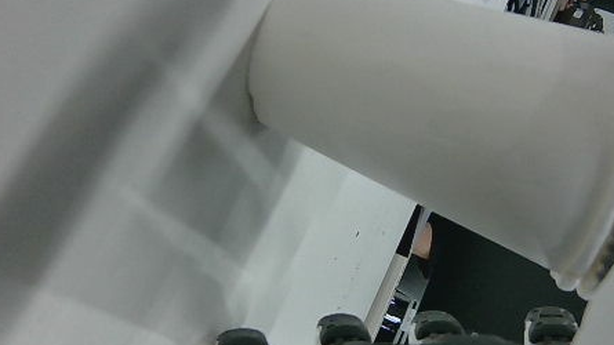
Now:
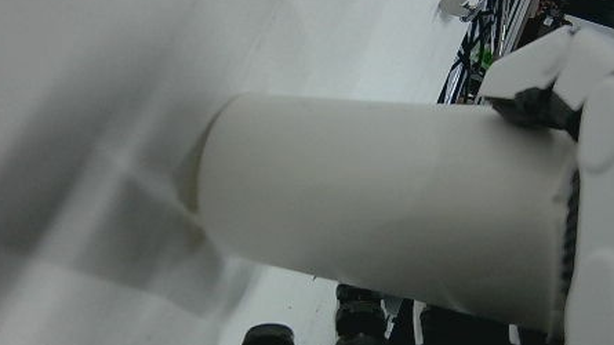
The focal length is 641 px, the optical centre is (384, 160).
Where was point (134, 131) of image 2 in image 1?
[227, 52]
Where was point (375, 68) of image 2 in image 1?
hidden
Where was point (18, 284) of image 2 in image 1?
[129, 177]
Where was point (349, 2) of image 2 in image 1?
out of view
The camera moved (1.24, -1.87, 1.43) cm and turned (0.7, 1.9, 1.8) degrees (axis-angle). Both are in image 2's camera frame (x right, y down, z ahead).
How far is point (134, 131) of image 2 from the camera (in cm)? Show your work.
Match in image 1: (227, 52)
Lens distortion: small
With the camera's turn undone = (227, 52) rotated by (-0.7, -1.9, -1.8) degrees = (201, 64)
Parallax in x = 201 - 134 = 67 px
Pixels from centre = 201 - 384 = -183 px
Depth = (focal length × move right - pixels from centre × move ahead) / parallax = (641 × 1.24 - (-183) × 1.43) / 67 = (794.84 - (-261.69)) / 67 = 1056.53 / 67 = 15.8 cm
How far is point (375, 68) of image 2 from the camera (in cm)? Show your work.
Match in image 1: hidden, so can't triangulate
Depth ≈ 35.3 cm
